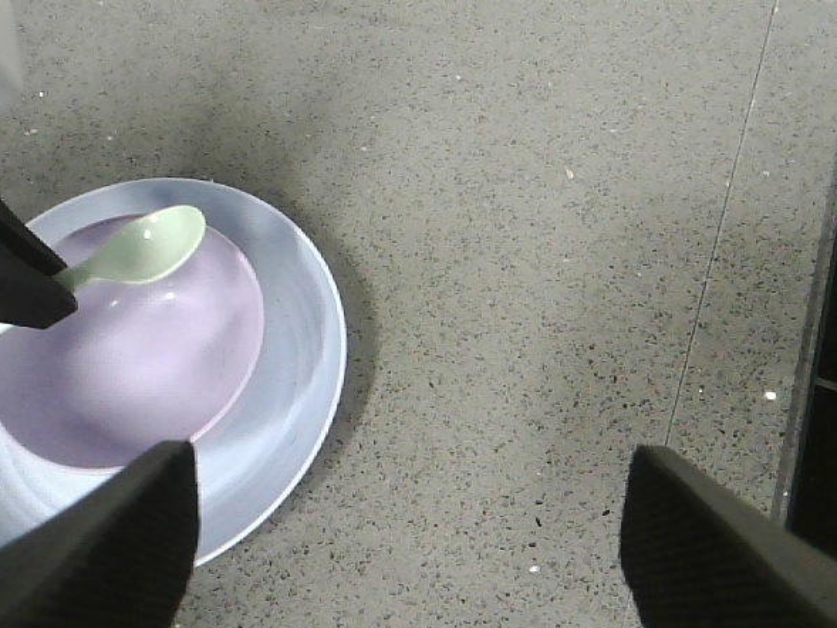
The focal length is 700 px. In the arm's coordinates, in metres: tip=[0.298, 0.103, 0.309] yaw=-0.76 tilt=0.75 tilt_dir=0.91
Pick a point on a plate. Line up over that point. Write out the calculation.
Plate: at (255, 455)
Spot straight below the gripper: (456, 566)
Error right in the image ≈ -0.103 m
Error up in the image ≈ 0.054 m
Image right, in the arm's axes = (cos(yaw), sin(yaw)) = (cos(-0.76), sin(-0.76)) = (0.725, -0.689)
Image up, in the arm's axes = (-sin(yaw), cos(yaw)) = (0.689, 0.725)
Move = error right × image right + error up × image up = -0.103 × (0.725, -0.689) + 0.054 × (0.689, 0.725) = (-0.037, 0.110) m
Goal = tip + move = (0.298, 0.103) + (-0.037, 0.110) = (0.261, 0.213) m
Length of the move = √((-0.037)² + 0.110²) = 0.116 m
Already lined up (within 0.02 m)? 0.116 ≥ 0.02, so no
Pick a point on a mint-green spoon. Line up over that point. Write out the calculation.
Mint-green spoon: at (154, 245)
Spot straight below the gripper: (456, 566)
Error right in the image ≈ -0.141 m
Error up in the image ≈ 0.143 m
Image right, in the arm's axes = (cos(yaw), sin(yaw)) = (cos(-0.76), sin(-0.76)) = (0.725, -0.689)
Image up, in the arm's axes = (-sin(yaw), cos(yaw)) = (0.689, 0.725)
Move = error right × image right + error up × image up = -0.141 × (0.725, -0.689) + 0.143 × (0.689, 0.725) = (-0.004, 0.201) m
Goal = tip + move = (0.298, 0.103) + (-0.004, 0.201) = (0.294, 0.304) m
Length of the move = √((-0.004)² + 0.201²) = 0.201 m
Already lined up (within 0.02 m)? 0.201 ≥ 0.02, so no
